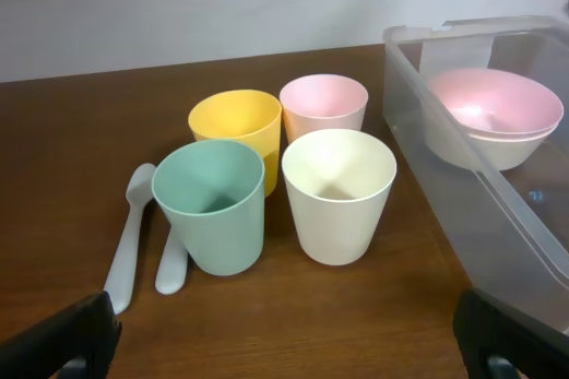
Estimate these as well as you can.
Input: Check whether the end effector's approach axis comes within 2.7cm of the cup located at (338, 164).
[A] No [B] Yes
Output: [A] No
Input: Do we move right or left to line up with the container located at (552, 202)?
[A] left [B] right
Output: [B] right
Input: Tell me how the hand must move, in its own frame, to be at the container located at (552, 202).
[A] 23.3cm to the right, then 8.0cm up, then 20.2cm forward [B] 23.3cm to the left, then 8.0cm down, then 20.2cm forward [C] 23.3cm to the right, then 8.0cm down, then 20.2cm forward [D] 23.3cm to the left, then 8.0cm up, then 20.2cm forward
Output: [C] 23.3cm to the right, then 8.0cm down, then 20.2cm forward
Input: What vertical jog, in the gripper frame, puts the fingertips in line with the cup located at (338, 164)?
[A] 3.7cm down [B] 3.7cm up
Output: [A] 3.7cm down
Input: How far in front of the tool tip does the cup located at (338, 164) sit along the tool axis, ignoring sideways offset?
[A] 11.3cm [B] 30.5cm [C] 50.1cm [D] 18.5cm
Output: [D] 18.5cm
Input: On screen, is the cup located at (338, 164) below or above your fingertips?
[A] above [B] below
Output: [A] above
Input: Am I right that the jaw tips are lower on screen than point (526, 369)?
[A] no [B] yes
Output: [A] no
